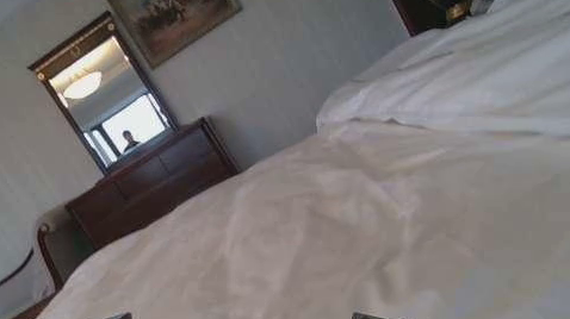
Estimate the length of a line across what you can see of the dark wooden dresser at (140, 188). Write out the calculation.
True size ≈ 114.5 cm
Edges: (80, 224), (220, 142)
Size in pixels = √((220 - 80)² + (224 - 142)²) = 162 px
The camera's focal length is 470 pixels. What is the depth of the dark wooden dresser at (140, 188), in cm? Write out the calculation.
Depth = focal length × true size / size in pixels = 470 × 114.5 / 162 = 332.2 cm
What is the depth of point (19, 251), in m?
3.874
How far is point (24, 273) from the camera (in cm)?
377.1
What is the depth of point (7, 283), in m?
3.811
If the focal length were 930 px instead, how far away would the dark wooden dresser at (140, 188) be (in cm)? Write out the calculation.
Depth = focal length × true size / size in pixels = 930 × 114.5 / 162 = 657.3 cm
